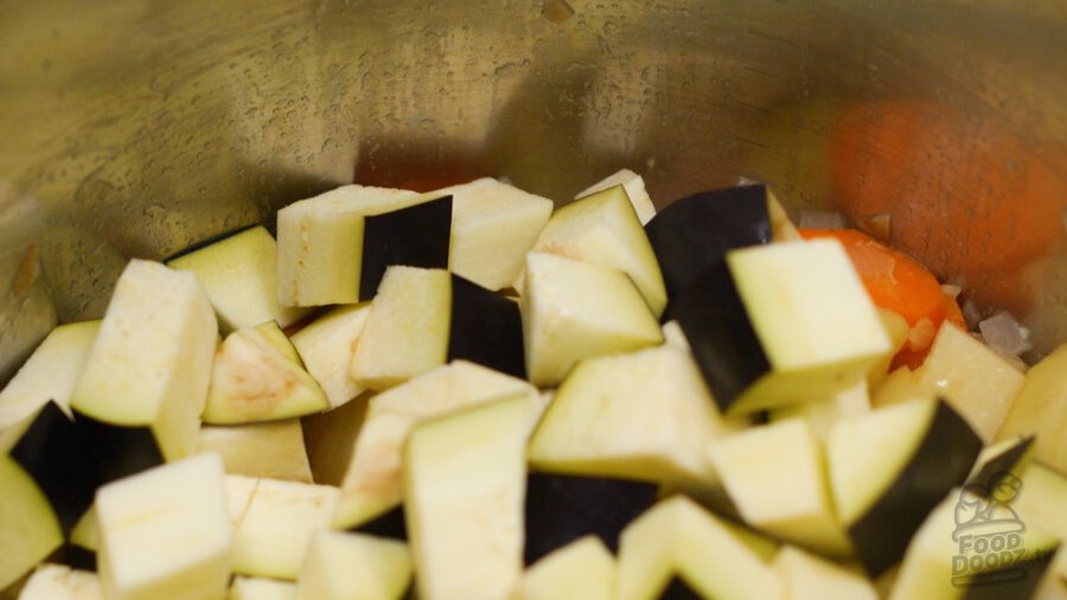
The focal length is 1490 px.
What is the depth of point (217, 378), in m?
0.226
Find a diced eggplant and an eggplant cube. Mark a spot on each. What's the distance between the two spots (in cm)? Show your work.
Diced eggplant: pixel (780, 325), depth ~ 19.4 cm
Eggplant cube: pixel (152, 357), depth ~ 21.2 cm
Gap across the image ~ 8.6 cm
Depth gap = 21.2 - 19.4 = 1.8 cm
Distance = sqrt(gap across the image**2 + depth gap**2) = sqrt(8.6**2 + 1.8**2) = 8.8 cm
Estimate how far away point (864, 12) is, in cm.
24.2
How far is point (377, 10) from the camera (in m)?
0.246
